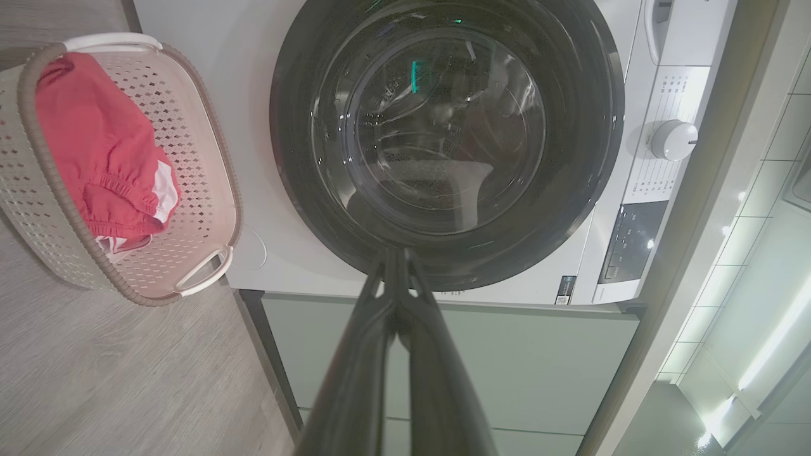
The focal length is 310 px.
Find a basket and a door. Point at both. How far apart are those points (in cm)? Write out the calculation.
Basket: pixel (209, 184), depth ≈ 50.8 cm
Door: pixel (443, 133), depth ≈ 50.1 cm
Gap across the image ≈ 39.6 cm
Depth gap = 50.8 - 50.1 = 0.7 cm
Total distance = sqrt(gap across the image^2 + depth gap^2) = sqrt(39.6^2 + 0.7^2) = 39.6 cm
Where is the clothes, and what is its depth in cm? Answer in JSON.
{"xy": [95, 152], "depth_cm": 34.8}
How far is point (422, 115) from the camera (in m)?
0.497
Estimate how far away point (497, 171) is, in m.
0.493
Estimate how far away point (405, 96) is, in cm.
48.9
